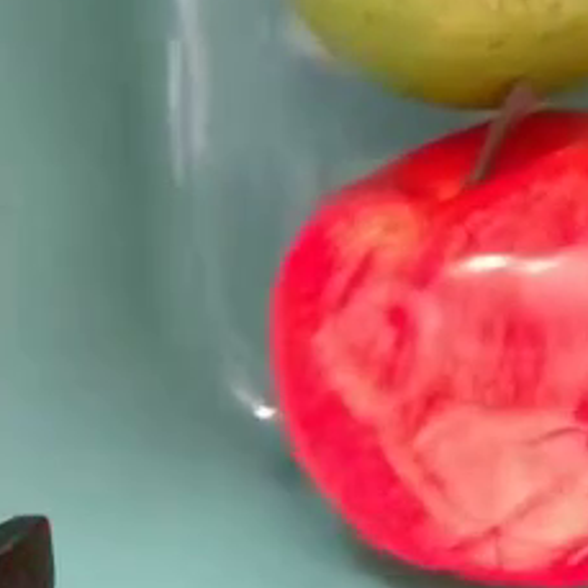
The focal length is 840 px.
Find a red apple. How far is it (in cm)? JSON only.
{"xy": [512, 345], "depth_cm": 12.0}
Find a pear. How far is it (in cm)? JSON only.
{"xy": [507, 14], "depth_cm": 10.7}
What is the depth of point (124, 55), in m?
0.18
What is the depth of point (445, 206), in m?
0.12
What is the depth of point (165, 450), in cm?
19.4
